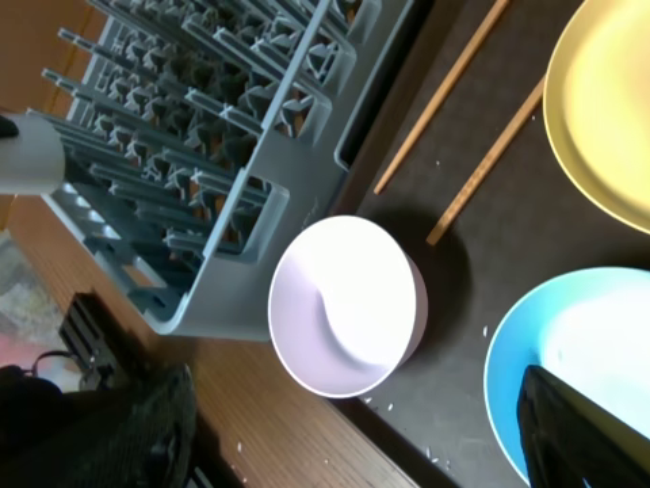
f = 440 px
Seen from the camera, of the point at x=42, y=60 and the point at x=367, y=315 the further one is the point at x=42, y=60.
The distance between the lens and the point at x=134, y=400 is 0.08 metres.
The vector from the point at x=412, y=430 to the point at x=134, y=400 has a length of 0.26 metres.
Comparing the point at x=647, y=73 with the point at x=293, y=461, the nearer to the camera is the point at x=647, y=73.
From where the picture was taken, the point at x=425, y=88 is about 0.33 metres away.
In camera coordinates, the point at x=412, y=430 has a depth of 0.30 metres.
